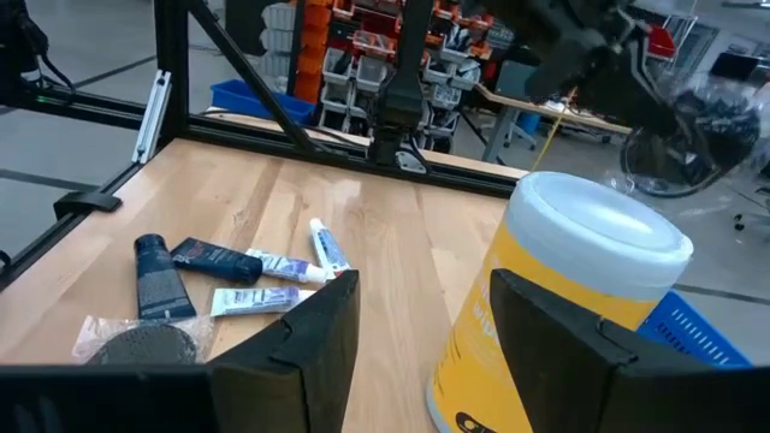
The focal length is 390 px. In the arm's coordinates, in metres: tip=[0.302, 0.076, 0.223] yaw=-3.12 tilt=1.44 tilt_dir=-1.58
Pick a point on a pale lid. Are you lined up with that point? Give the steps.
Pale lid: pixel (599, 226)
Spot straight below the gripper: below the picture
Error right in the picture ≈ 0.113 m
Error up in the picture ≈ 0.101 m
Picture right, in the arm's axes = (cos(yaw), sin(yaw)) = (cos(-3.12), sin(-3.12)) = (-1.000, -0.022)
Picture up, in the arm's axes = (-sin(yaw), cos(yaw)) = (0.022, -1.000)
Move = error right × picture right + error up × picture up = 0.113 × (-1.000, -0.022) + 0.101 × (0.022, -1.000) = (-0.111, -0.103) m
New position = tip + move = (0.302, 0.076) + (-0.111, -0.103) = (0.191, -0.027) m
Length of the move = √((-0.111)² + (-0.103)²) = 0.151 m
Lined up (within 0.02 m)? 0.151 ≥ 0.02, so no
